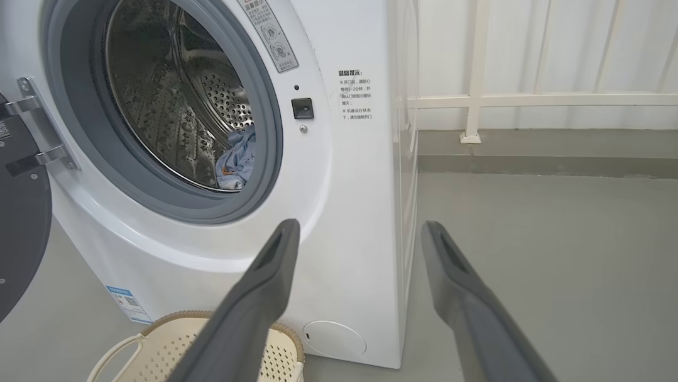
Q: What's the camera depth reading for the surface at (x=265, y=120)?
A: about 0.345 m
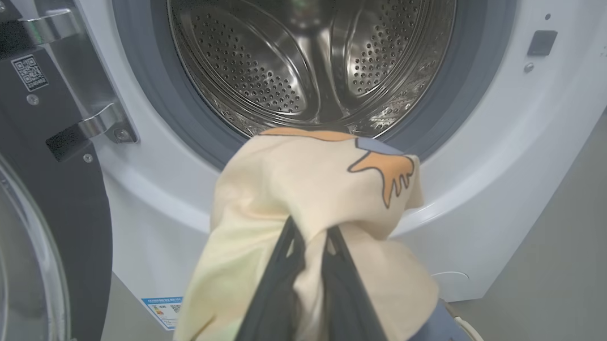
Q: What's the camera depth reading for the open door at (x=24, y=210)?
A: about 0.124 m
